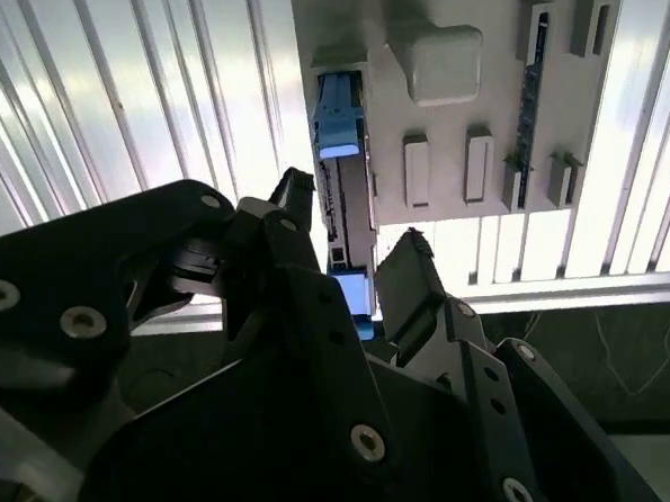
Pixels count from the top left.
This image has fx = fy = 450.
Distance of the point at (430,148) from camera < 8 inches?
no
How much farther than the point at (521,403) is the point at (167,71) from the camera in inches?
8.6
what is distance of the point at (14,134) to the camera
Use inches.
13.9
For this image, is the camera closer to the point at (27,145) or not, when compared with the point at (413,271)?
no
